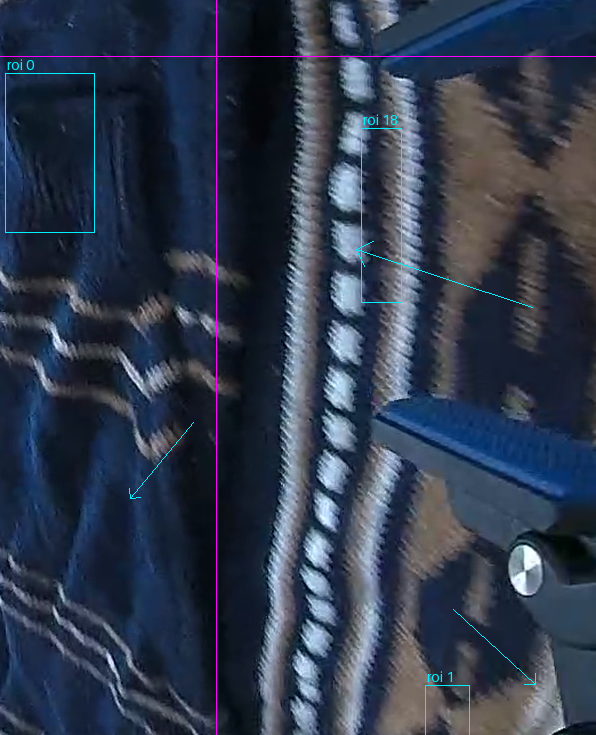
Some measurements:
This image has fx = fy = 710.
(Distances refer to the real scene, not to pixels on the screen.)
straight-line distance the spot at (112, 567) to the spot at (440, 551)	13 centimeters.
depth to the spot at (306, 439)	19 centimeters.
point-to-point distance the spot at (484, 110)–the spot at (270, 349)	9 centimeters.
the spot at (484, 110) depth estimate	13 centimeters.
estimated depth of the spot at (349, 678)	20 centimeters.
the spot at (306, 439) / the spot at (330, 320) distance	4 centimeters.
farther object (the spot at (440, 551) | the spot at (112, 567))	The spot at (112, 567).
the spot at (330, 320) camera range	18 centimeters.
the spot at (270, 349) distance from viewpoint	19 centimeters.
